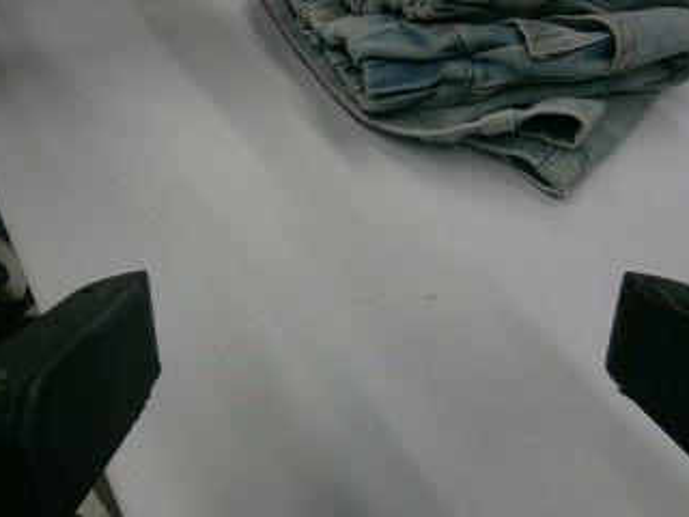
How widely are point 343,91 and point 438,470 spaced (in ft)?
0.554

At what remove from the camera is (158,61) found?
246 mm

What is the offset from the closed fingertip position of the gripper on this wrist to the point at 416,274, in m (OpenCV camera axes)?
(0.019, 0.000, 0.065)

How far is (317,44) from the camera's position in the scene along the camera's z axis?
0.229 meters

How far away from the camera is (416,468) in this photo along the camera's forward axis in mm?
140

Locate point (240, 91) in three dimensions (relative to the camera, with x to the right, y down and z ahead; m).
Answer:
(-0.052, -0.084, 0.234)

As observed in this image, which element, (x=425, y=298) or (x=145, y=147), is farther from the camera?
(x=145, y=147)

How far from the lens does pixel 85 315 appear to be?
0.231 feet

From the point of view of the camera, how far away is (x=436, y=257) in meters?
0.182

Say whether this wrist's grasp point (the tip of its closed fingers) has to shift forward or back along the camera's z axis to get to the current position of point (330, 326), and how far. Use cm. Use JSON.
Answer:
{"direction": "forward", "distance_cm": 5.2}

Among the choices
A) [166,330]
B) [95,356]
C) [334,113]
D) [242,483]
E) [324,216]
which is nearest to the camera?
[95,356]

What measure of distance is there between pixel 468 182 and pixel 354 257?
0.212ft

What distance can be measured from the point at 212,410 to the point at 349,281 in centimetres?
6.5

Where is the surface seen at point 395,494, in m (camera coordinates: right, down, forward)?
(0.015, 0.069, 0.136)

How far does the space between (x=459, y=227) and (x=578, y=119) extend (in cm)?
7.1

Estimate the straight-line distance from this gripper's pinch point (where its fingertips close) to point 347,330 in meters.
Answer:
0.055

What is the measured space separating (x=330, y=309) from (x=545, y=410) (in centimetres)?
7.8

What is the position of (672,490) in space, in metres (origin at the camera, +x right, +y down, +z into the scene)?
(0.097, 0.069, 0.138)

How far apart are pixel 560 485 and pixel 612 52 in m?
0.173

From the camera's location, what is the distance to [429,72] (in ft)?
0.638

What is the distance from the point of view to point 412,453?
0.142 m

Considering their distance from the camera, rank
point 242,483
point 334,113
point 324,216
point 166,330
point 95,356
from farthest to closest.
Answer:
point 334,113 > point 324,216 > point 166,330 > point 242,483 > point 95,356

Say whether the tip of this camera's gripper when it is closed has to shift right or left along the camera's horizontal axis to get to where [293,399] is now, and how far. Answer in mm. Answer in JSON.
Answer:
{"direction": "left", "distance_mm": 24}

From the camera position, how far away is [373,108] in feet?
0.669

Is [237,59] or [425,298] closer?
[425,298]

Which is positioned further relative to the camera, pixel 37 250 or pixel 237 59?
pixel 237 59

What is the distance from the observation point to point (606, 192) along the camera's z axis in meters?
0.204
